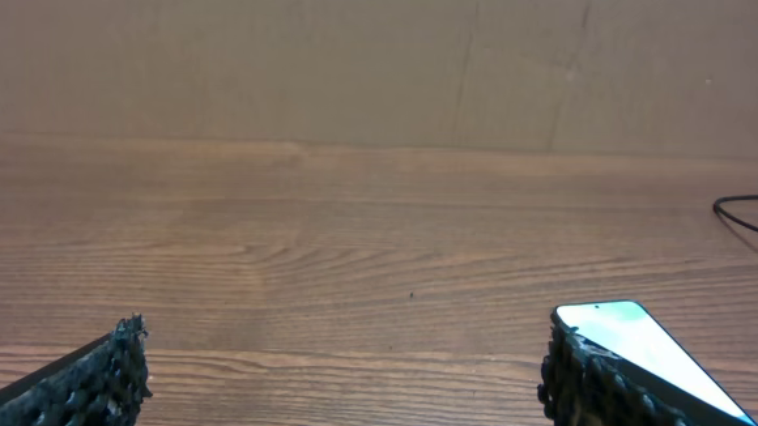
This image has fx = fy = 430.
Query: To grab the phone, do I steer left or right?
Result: right
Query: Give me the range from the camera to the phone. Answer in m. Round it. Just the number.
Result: 0.32
